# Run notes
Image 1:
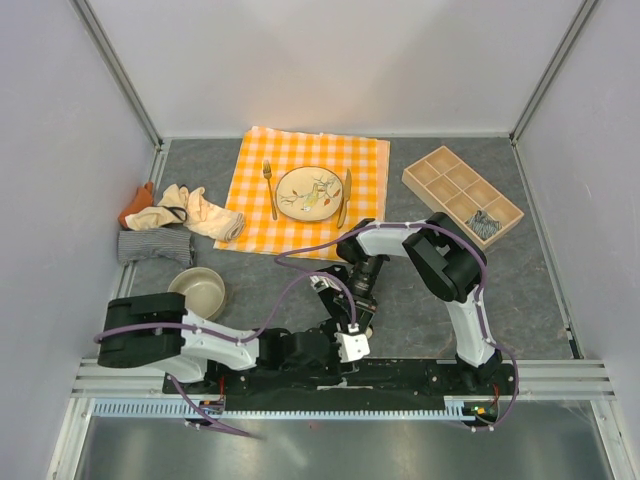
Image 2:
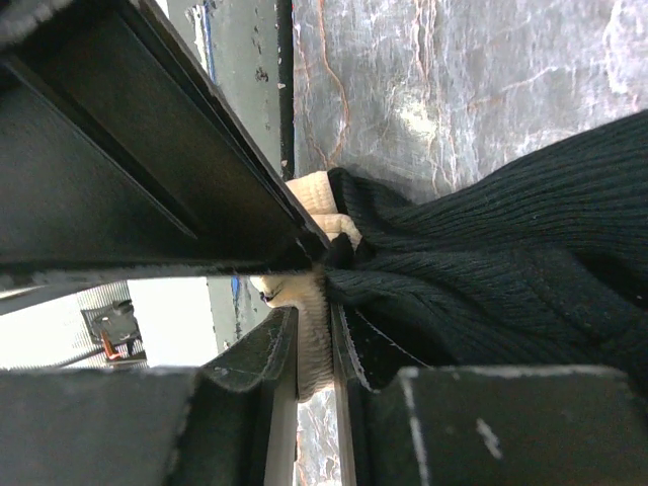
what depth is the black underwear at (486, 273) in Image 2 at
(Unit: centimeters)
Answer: Depth: 8.9 cm.
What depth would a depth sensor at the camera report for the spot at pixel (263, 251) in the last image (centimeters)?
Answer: Close to 10.3 cm.
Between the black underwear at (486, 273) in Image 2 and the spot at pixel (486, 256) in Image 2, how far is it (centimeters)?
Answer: Approximately 0.4 cm.
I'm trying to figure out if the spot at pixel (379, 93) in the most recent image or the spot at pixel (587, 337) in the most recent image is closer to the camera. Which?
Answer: The spot at pixel (587, 337) in the most recent image is closer.
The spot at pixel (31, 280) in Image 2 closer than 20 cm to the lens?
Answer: Yes.
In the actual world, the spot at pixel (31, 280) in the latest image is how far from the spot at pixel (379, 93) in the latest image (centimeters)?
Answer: roughly 10.1 cm
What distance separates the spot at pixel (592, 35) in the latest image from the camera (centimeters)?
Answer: Depth: 7.3 cm.
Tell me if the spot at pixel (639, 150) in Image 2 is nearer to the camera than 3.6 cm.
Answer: No.
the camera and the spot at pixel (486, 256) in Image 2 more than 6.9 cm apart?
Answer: Yes.
